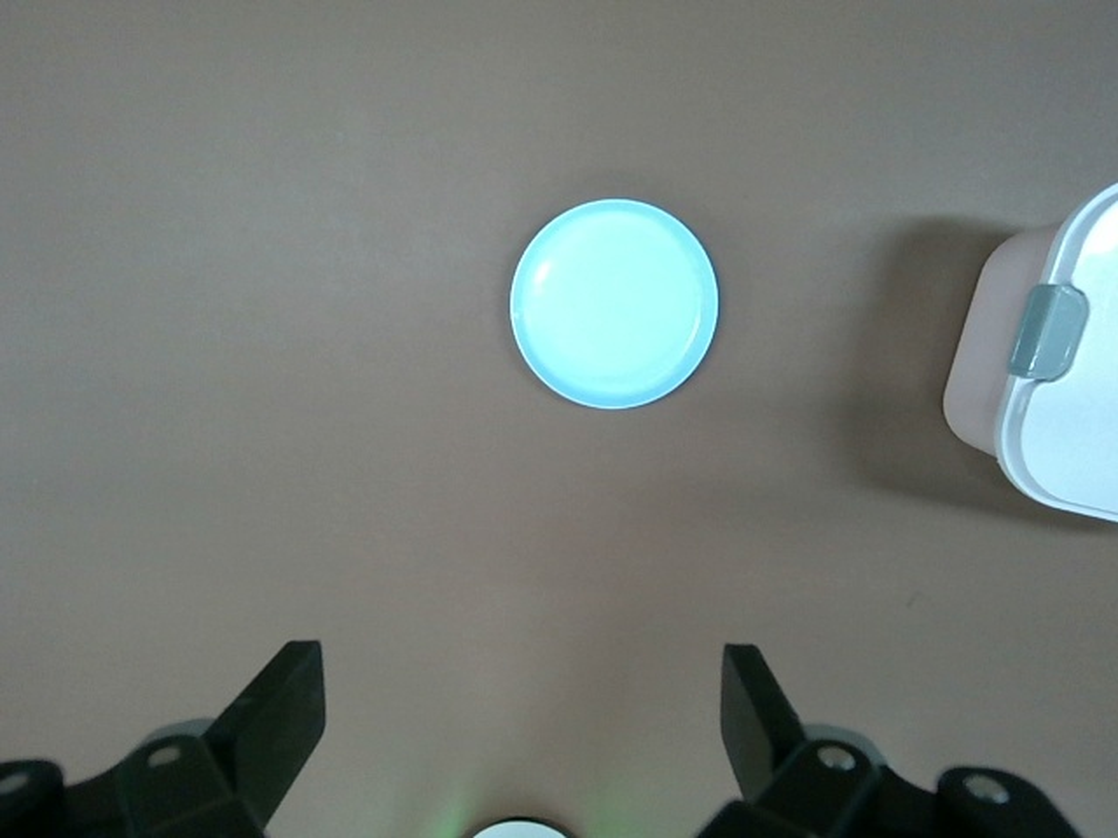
Question: I'm curious how wide the light blue plate located at (615, 288) is. (Unit: centimeters)
Answer: Roughly 18.5 cm.

